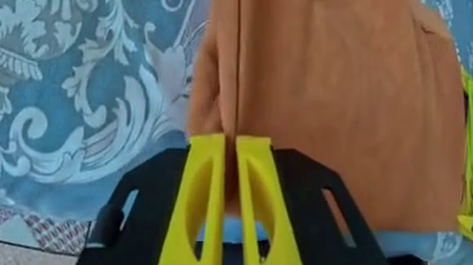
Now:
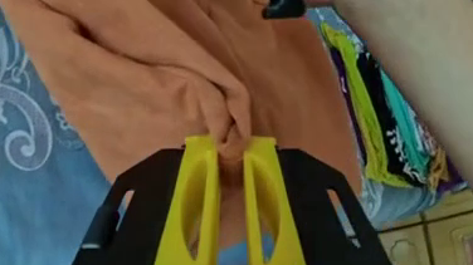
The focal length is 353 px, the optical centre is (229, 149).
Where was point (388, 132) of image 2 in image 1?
out of view
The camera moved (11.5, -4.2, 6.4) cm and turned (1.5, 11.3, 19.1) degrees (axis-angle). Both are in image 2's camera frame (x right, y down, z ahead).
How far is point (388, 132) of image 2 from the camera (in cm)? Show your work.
Match in image 1: out of view, so can't triangulate
Depth by eye ≈ 87.4 cm
